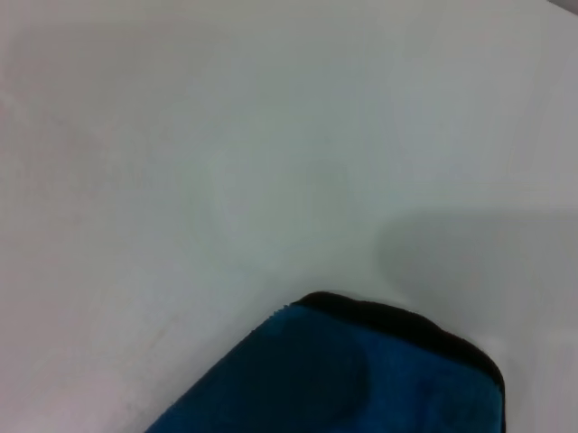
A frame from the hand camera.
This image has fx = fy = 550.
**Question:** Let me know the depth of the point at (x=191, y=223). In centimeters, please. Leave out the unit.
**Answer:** 21.5

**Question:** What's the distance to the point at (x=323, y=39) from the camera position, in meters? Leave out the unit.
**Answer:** 0.245

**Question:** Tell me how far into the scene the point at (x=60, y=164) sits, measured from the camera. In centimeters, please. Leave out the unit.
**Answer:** 21.7

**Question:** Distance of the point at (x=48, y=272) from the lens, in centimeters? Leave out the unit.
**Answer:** 20.4

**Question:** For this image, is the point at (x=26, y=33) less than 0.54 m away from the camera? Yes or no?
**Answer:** Yes

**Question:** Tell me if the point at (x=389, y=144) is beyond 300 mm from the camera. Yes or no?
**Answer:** No

